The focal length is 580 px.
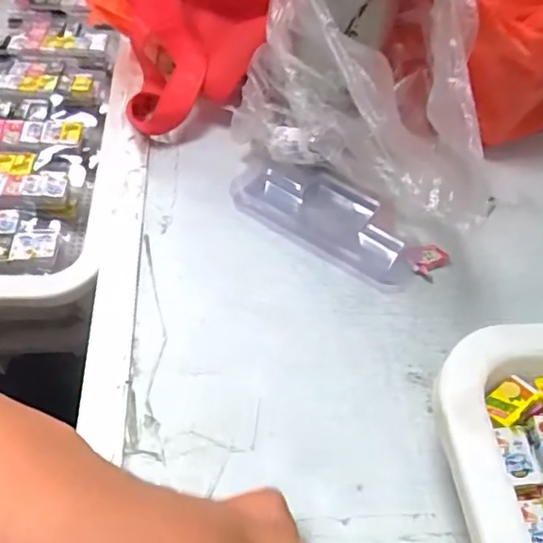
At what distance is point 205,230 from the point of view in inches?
16.09

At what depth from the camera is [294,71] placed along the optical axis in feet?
1.210

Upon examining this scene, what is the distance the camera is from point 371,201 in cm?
42.4

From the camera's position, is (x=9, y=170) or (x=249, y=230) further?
(x=9, y=170)

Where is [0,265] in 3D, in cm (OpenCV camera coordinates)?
(-20.5, -0.5, 43.9)

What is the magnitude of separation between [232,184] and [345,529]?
25.3 cm

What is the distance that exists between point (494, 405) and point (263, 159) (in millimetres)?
259

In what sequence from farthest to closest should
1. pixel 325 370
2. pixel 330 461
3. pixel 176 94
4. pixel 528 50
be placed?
pixel 176 94
pixel 528 50
pixel 325 370
pixel 330 461

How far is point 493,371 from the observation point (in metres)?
0.279

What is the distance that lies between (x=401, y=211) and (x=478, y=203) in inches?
5.86

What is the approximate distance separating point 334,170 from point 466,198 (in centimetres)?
15.8

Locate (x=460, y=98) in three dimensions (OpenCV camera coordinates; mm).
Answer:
(96, -88, 295)

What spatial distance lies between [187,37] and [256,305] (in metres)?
0.229

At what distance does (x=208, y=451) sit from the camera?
305 mm

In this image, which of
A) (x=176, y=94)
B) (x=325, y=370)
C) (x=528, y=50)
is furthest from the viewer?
(x=176, y=94)

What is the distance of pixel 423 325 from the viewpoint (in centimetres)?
36.9

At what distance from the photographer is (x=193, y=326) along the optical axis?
1.171 ft

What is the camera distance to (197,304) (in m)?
0.367

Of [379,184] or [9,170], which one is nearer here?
[379,184]

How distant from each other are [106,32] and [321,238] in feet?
1.228

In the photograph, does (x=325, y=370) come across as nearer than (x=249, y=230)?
Yes

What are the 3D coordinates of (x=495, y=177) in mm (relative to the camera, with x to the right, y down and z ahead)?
(172, -72, 446)

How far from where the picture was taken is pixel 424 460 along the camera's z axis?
31.2 cm
